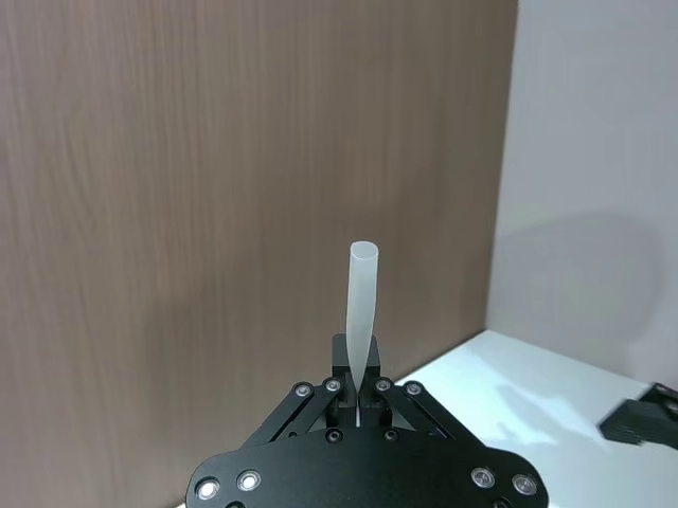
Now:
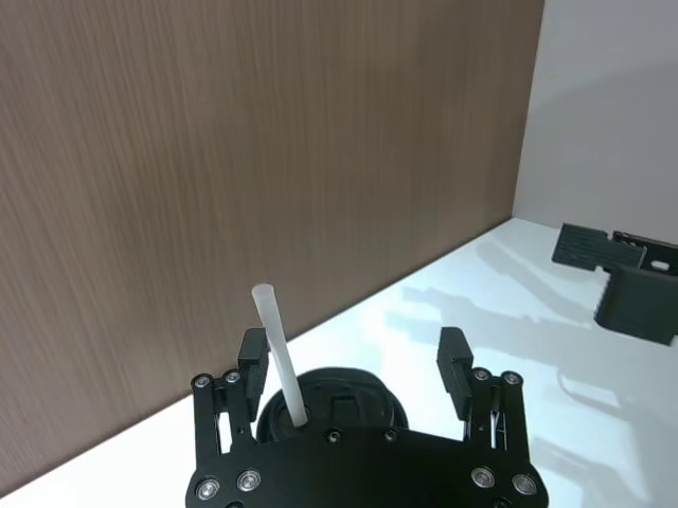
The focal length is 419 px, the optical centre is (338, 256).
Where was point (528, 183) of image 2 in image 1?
[498, 300]
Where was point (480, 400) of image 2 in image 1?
on the gripper
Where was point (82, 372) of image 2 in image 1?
[98, 474]
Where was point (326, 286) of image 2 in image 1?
hidden
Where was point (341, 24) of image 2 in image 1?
[340, 185]
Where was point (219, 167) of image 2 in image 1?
[236, 296]
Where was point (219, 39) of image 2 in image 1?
[247, 201]
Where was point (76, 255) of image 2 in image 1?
[114, 370]
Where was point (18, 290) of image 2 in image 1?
[63, 400]
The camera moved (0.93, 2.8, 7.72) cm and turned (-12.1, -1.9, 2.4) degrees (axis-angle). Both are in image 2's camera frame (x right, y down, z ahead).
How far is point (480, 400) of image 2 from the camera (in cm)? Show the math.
In image 1: it moves with the camera, so can't triangulate
Depth ~ 13.9 cm
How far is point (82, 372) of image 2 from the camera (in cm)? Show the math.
In image 1: (98, 474)
Lens distortion: small
With the camera's turn undone = (98, 474) rotated by (12.1, 1.9, -2.4) degrees = (141, 377)
Disparity in x = 141 - 82 = 59 px
Pixels from centre = 141 - 338 = -197 px
Depth = (focal length * move right - pixels from centre * move ahead) / disparity = (419 * 0.93 - (-197) * 7.72) / 59 = (389.67 - (-1520.84)) / 59 = 1910.51 / 59 = 32.4 cm
